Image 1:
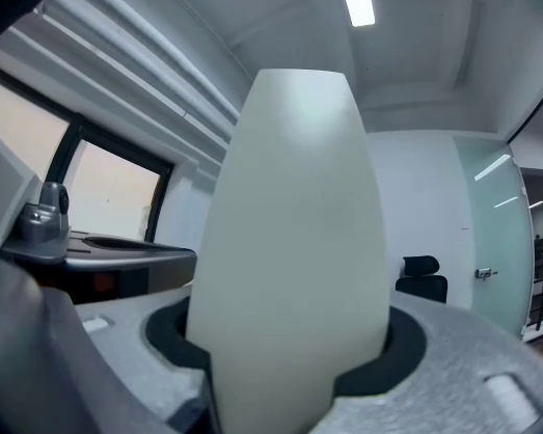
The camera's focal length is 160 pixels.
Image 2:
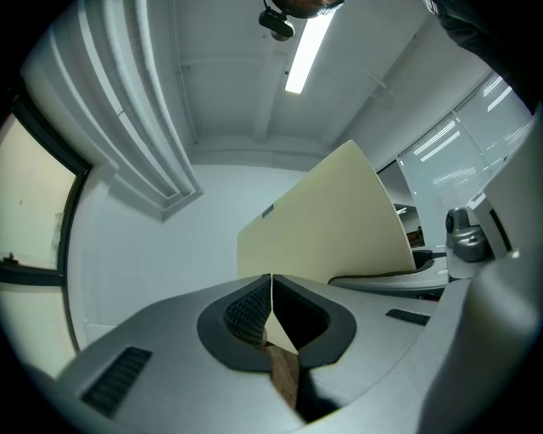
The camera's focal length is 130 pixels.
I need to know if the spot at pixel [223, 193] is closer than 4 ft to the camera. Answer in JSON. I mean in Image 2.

{"value": false}

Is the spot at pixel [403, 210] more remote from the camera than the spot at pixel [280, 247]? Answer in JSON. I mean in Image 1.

{"value": true}

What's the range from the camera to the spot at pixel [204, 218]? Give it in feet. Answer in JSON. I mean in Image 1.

{"value_ft": 4.7}

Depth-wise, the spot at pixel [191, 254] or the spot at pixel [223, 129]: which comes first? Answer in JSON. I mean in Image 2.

{"value": "spot at pixel [191, 254]"}

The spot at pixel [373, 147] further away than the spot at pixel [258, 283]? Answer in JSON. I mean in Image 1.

{"value": true}

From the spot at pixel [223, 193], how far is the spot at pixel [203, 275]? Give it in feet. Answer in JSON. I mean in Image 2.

{"value_ft": 3.6}

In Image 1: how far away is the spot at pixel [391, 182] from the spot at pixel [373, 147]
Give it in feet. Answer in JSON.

{"value_ft": 1.5}

